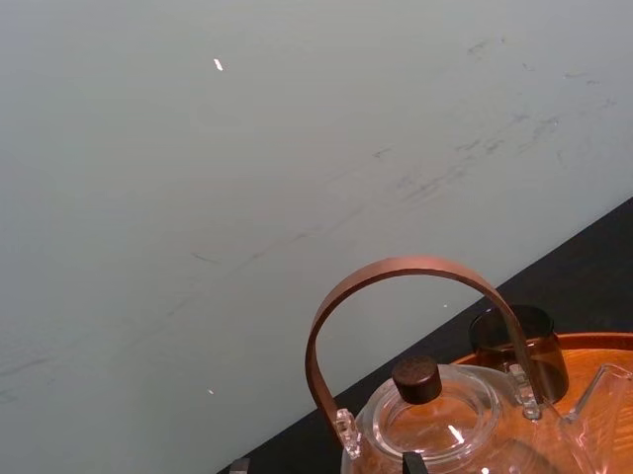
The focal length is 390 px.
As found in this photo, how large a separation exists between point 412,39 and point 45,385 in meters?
0.53

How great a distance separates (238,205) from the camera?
0.41m

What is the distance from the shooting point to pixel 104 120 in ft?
1.17

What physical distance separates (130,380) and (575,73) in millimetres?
631

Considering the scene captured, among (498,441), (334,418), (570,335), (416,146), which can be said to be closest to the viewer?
(498,441)

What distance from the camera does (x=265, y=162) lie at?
403 millimetres

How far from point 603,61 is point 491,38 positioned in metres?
0.17

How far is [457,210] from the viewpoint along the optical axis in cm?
47.6

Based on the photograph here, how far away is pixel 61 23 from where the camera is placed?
33.1cm

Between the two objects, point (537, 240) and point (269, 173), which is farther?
point (537, 240)

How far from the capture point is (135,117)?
1.190 ft

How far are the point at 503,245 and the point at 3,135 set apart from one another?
0.55m

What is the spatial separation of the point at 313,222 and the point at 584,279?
31.9cm

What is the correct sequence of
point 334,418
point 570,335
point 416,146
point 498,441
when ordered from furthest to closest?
point 416,146 > point 570,335 > point 334,418 > point 498,441

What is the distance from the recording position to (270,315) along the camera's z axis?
0.45 metres

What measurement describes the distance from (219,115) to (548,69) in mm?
388

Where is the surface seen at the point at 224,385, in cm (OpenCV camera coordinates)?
(-11.1, 17.2, 45.1)

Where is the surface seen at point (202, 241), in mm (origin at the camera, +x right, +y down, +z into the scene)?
(-121, 4, 405)

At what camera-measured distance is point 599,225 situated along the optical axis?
527mm

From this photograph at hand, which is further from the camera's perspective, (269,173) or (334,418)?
(269,173)

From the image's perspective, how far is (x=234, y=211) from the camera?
0.41m

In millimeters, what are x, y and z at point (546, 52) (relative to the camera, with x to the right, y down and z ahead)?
(266, -217, 457)

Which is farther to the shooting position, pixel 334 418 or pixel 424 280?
pixel 424 280
